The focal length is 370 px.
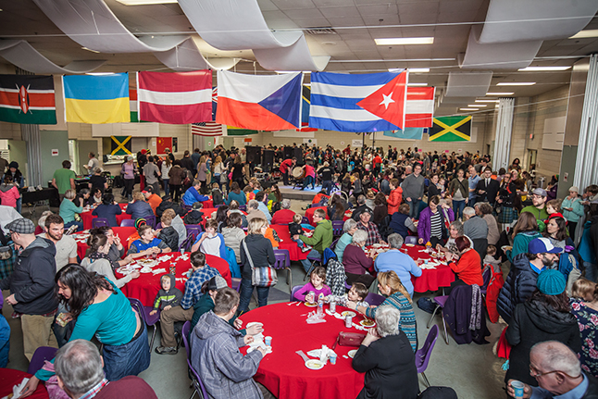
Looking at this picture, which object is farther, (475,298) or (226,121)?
(226,121)

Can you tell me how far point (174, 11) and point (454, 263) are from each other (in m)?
6.51

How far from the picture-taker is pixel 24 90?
29.1 ft

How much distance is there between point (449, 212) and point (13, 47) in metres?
10.4

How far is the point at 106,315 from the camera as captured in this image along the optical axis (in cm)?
296

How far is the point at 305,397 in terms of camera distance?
2854 mm

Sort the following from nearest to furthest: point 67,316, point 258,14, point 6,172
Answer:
1. point 67,316
2. point 258,14
3. point 6,172

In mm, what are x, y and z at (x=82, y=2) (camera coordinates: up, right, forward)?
(3132, -3434, 5918)

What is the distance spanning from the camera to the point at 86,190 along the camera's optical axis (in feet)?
25.0

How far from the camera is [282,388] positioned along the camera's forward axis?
286 cm

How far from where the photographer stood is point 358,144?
28641 mm

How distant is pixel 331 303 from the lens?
392cm

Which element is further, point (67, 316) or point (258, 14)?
point (258, 14)

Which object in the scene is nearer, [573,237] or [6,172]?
[573,237]

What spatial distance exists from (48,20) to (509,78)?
520 inches

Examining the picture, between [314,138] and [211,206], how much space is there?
21983 mm

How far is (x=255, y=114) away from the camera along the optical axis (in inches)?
272

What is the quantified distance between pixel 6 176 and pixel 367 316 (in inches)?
447

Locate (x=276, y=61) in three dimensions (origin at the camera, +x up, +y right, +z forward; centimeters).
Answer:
(295, -48, 796)

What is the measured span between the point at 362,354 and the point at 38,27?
9.47 metres

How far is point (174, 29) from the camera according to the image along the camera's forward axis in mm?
8172

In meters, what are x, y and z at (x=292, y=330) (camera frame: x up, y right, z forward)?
(-1.23, -0.06, 3.50)

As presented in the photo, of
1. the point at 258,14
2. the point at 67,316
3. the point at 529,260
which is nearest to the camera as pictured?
the point at 67,316
